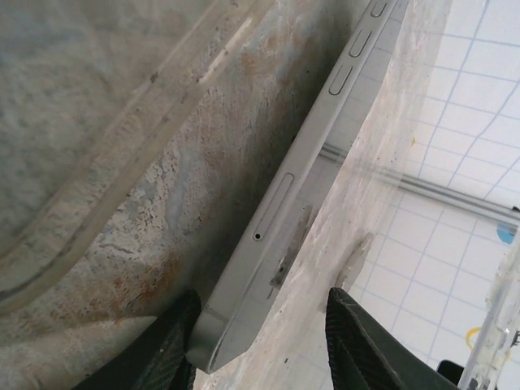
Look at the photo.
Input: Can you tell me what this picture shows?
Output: A robot's black gripper fingers are near a thin silver-grey device with buttons along its edge, beside a worn, mottled brown-grey surface, with a white grid-patterned area in the background.
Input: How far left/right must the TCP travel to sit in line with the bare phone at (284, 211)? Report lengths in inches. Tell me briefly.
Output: Approximately 0.2 inches to the right.
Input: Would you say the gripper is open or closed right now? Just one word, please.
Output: Open
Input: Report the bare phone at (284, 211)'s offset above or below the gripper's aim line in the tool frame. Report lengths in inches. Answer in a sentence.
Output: That's 1.2 inches up, gripper frame.
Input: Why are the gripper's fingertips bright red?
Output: The fingertips aren't red; they're black.
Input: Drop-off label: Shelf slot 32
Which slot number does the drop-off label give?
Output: Slot 32
